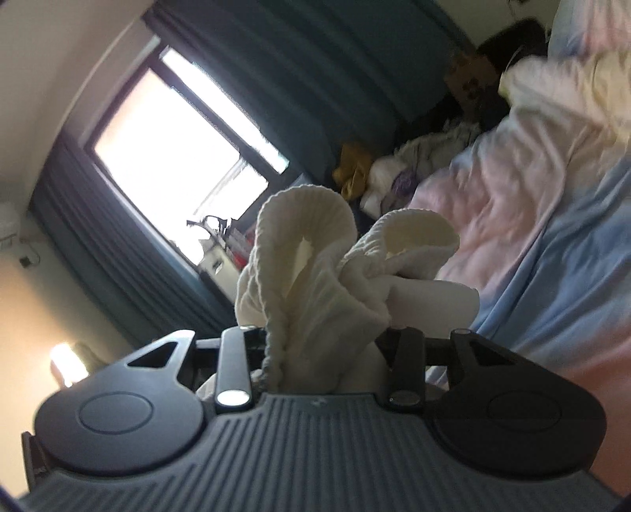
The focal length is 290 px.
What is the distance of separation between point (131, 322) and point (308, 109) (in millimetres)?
1944

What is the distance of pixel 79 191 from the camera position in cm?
164.7

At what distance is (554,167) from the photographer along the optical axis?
32.1cm

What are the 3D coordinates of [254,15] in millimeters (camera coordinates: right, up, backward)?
(-367, 1286, -1201)

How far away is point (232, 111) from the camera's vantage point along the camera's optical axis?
5.406 ft

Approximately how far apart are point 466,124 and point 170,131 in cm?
179.9

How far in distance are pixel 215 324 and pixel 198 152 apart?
1134mm

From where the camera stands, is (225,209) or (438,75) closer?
(438,75)

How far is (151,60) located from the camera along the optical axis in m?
1.50

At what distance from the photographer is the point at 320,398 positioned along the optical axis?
2.40 inches

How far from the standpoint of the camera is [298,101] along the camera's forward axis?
1.36 m

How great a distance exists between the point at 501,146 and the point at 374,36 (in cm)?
122.6

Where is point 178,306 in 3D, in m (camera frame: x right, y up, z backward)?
(-0.948, -0.381, -1.752)

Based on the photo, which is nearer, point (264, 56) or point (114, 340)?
point (264, 56)

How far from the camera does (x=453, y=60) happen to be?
122.2cm

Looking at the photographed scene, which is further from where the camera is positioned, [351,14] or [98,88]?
[98,88]

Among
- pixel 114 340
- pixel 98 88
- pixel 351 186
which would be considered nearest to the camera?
pixel 351 186

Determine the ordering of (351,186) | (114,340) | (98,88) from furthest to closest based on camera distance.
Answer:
(114,340) > (98,88) > (351,186)

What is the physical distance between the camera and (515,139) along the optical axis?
0.43m

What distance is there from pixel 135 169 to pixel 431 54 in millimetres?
2069

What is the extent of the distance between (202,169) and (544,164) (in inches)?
74.43

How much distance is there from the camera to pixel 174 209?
6.143 ft

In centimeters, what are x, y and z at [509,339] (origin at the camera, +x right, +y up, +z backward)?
(19.1, -9.2, -24.3)
